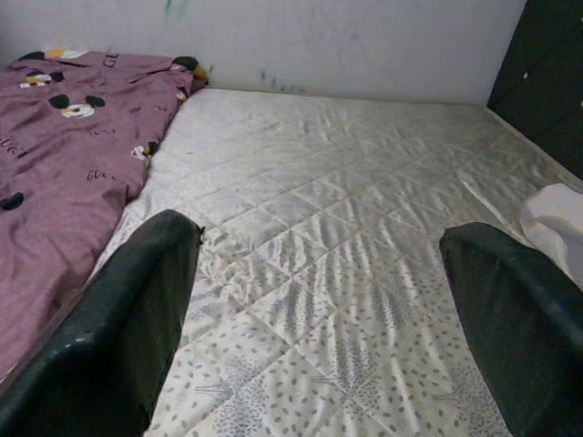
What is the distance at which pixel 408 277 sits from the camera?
0.64 metres

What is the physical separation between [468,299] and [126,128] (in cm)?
101.5

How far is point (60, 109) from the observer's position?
1.00 m

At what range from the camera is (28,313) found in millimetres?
485

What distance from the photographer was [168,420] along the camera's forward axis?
16.73 inches

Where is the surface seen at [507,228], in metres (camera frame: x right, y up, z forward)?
(0.459, -0.027, 0.785)

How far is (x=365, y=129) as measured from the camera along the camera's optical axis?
1137 millimetres

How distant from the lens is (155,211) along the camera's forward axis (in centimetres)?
73.0

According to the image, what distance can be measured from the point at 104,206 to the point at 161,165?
0.21 metres

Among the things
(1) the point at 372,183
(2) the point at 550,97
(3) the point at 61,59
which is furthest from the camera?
(3) the point at 61,59

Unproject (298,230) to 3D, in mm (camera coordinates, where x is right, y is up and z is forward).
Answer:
(13, -28, 715)

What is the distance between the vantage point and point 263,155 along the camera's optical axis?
3.126ft

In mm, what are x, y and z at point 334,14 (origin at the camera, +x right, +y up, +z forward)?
(143, 669, 1220)

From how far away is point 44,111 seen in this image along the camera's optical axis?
0.98m

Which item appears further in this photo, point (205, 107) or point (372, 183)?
point (205, 107)

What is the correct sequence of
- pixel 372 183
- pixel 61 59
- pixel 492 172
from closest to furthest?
pixel 372 183 → pixel 492 172 → pixel 61 59

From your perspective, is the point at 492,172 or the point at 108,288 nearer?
the point at 108,288

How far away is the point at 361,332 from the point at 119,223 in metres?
0.48

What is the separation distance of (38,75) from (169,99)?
16.11 inches

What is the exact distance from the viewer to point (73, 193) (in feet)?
2.35

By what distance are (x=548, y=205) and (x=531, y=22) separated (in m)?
0.77

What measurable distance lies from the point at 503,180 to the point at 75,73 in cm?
129.4

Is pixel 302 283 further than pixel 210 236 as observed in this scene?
No
